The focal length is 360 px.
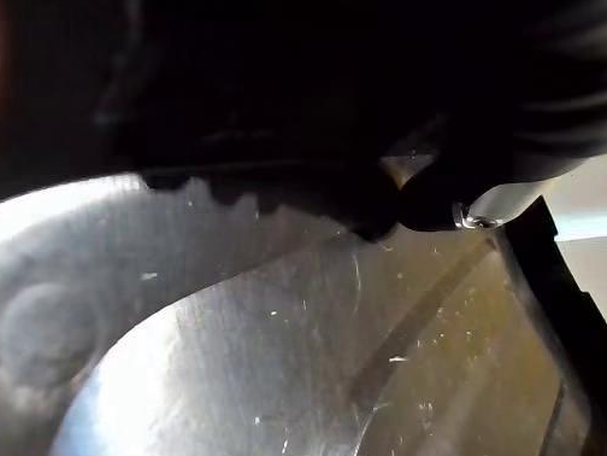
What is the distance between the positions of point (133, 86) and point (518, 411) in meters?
0.157

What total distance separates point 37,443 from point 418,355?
100mm

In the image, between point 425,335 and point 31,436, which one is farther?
point 425,335

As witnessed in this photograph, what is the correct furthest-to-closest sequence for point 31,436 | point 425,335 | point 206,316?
1. point 425,335
2. point 206,316
3. point 31,436

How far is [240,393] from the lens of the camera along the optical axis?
0.276 feet

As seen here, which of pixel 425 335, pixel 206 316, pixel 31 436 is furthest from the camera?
pixel 425 335

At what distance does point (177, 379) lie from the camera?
7.9 cm

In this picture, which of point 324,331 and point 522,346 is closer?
point 324,331

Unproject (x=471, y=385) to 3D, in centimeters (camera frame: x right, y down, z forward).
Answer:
(5.8, 5.5, 12.3)

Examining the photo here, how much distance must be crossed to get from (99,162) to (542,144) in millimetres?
91

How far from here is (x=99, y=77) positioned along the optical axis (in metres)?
0.073

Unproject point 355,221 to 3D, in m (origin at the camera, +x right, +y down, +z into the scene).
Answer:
(0.016, -0.002, 0.111)

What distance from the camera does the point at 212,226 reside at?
0.092 m

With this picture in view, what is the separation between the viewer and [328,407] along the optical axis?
0.095 meters

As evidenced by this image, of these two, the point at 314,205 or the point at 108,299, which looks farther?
the point at 314,205

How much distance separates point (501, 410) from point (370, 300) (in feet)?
0.218

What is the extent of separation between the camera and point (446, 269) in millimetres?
131

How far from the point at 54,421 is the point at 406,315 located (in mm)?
95

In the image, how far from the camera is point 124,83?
74 mm

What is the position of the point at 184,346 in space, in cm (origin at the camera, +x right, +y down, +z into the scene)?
(-2.7, 2.7, 8.2)

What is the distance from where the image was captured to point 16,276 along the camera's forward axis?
72 mm

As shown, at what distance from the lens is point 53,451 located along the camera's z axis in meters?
0.066

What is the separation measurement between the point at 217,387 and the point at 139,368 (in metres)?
0.018
